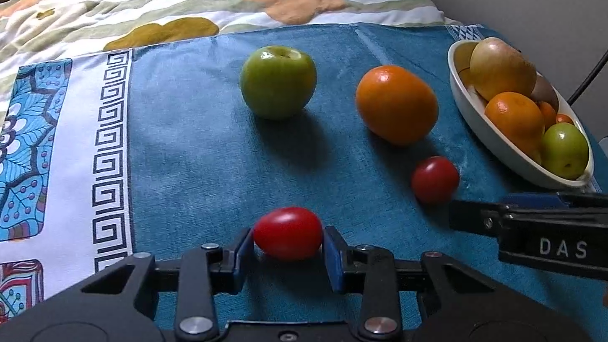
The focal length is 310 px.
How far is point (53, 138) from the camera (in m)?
0.188
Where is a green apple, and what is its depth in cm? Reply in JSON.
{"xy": [278, 77], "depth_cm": 19.2}
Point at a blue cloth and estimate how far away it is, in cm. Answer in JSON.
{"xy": [211, 167], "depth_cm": 19.4}
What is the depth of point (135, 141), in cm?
19.9
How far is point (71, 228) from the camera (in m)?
0.154
